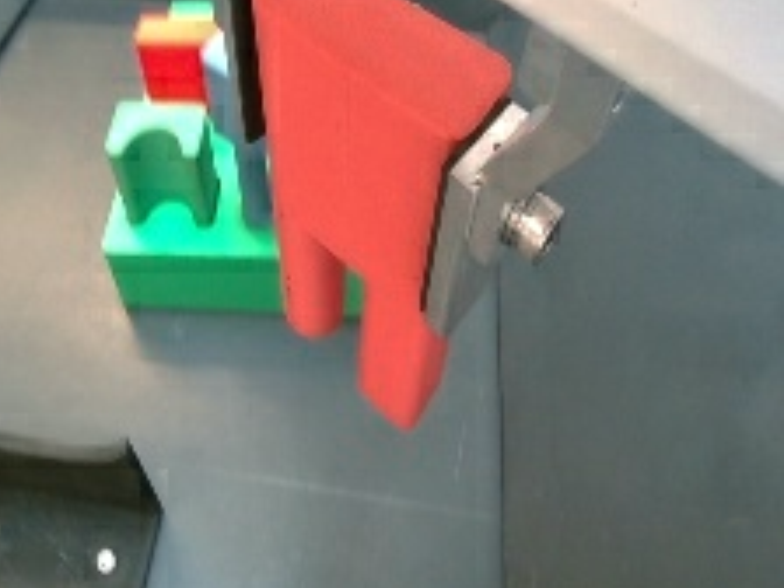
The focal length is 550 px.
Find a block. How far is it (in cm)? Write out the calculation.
Pixel: (155, 152)
Edges: (110, 164), (211, 164)
Size in pixels = 211 - 110 = 101 px
Physical size: about 6.4 cm
Distance = focal length * physical size / size in pixels = 550 * 6.4 / 101 = 34.9 cm
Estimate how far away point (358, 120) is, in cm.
12.3
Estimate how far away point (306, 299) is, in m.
0.188
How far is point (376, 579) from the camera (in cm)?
32.2
